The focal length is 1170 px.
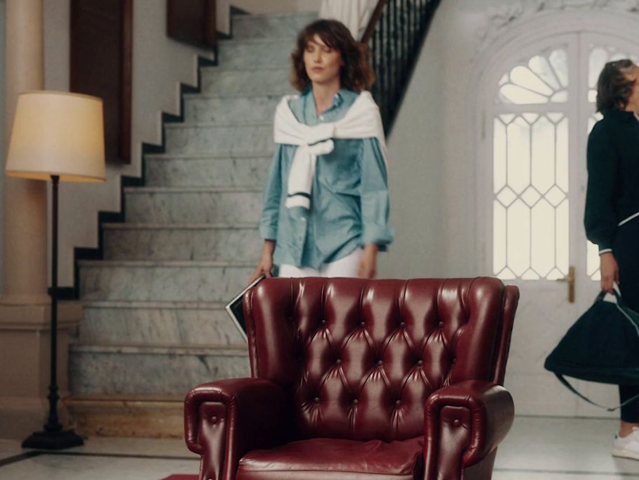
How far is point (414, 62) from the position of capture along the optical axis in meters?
7.08

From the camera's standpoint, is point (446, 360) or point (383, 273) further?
point (383, 273)

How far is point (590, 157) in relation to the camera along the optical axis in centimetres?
491

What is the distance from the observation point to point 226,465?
9.70 ft

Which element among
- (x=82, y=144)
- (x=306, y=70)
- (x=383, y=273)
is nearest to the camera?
(x=306, y=70)

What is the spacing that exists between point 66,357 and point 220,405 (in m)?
3.08

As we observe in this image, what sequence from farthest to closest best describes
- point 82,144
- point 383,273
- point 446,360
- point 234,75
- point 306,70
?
point 234,75
point 383,273
point 82,144
point 306,70
point 446,360

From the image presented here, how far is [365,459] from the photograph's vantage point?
9.44ft

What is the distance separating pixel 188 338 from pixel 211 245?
28.7 inches

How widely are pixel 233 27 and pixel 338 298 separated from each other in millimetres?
5336

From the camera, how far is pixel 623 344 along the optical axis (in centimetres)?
466

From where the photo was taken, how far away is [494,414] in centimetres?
290

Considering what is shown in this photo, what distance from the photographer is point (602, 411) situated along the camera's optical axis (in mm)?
6909

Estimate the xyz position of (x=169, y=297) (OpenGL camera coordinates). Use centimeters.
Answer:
(-80, -31, -632)

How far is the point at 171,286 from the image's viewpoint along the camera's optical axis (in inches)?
249

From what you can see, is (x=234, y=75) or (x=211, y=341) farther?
(x=234, y=75)

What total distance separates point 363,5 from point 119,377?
8.07 feet

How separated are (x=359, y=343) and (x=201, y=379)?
253 centimetres

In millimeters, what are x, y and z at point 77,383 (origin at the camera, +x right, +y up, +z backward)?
(-1216, -720, -5944)

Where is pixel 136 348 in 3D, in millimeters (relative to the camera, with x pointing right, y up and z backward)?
(-908, -538, -5842)

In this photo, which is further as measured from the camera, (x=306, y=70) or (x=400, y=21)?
(x=400, y=21)

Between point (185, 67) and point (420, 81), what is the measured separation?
1660mm

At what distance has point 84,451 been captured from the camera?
5.26m
